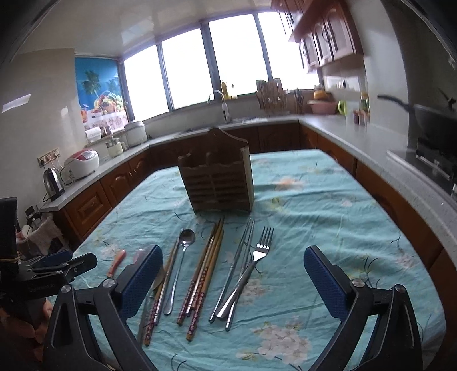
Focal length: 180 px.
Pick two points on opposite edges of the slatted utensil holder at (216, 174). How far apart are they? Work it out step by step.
Real size ≈ 17.5 cm
Opposite edges: (211, 128), (218, 210)
Size in the image = sqrt((218 - 211)^2 + (210 - 128)^2) = 82 px
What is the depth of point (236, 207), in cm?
36.4
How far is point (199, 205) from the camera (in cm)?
38.4
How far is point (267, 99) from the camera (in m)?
1.49
